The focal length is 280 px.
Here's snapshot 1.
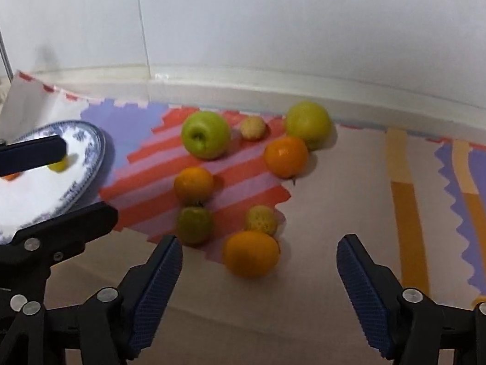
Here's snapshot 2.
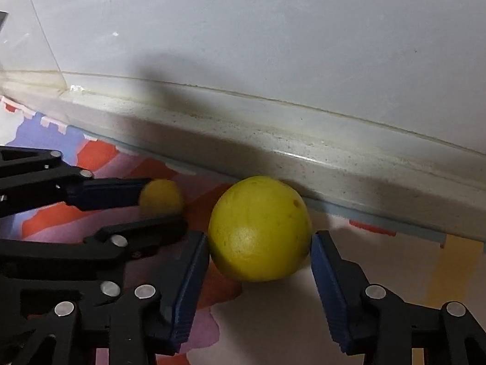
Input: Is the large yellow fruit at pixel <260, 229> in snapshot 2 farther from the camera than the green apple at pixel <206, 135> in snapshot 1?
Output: No.
